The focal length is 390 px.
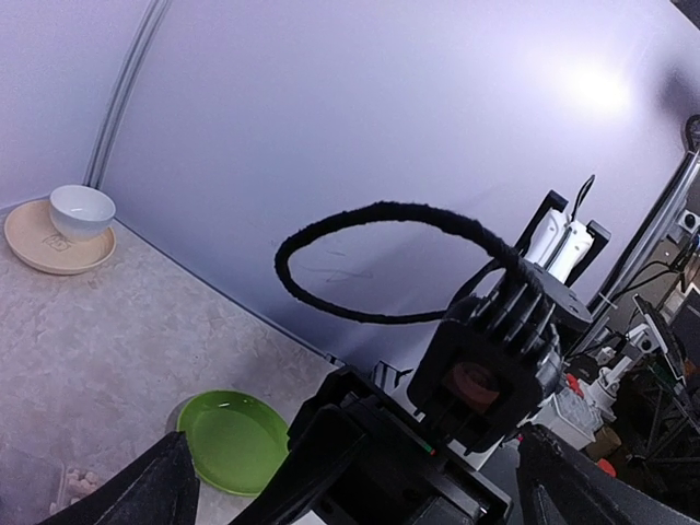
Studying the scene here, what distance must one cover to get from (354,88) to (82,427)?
61.7 centimetres

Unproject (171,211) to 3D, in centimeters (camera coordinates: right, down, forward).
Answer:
(-36.7, -10.5, 72.8)

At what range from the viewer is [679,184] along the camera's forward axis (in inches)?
20.31

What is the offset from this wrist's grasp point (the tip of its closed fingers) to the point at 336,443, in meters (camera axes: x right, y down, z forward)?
(-0.007, 0.014, 0.035)

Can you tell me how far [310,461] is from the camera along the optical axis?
0.123m

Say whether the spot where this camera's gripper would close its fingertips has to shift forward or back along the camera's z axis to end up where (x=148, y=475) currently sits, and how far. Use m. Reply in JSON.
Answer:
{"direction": "back", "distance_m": 0.025}

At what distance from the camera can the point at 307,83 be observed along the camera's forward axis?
23.94 inches

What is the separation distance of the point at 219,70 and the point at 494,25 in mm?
490

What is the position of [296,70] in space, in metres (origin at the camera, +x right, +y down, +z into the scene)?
(-0.093, -0.330, 0.603)

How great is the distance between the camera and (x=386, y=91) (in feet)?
1.940

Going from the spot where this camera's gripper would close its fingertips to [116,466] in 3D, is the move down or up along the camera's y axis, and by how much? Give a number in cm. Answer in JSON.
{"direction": "down", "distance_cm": 15.7}

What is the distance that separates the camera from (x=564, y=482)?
0.221ft

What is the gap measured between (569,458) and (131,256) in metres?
0.689

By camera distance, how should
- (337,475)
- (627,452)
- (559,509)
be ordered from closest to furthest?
(559,509) < (337,475) < (627,452)

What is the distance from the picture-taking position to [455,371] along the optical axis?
10.1cm

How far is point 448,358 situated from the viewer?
10.1 centimetres

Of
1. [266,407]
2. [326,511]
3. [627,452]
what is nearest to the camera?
[326,511]

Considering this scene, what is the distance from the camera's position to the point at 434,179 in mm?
624

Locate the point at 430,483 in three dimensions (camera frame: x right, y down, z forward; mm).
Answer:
(29, 80, 123)

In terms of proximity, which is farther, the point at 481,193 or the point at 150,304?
the point at 481,193

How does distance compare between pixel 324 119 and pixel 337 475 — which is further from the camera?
pixel 324 119

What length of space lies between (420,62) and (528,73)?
182 millimetres

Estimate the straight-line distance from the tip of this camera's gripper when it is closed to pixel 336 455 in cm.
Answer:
3.7

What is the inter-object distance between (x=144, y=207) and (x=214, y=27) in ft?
1.291

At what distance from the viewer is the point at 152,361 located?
0.453 meters

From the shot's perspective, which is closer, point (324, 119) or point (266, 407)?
point (266, 407)

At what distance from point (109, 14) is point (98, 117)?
22.4cm
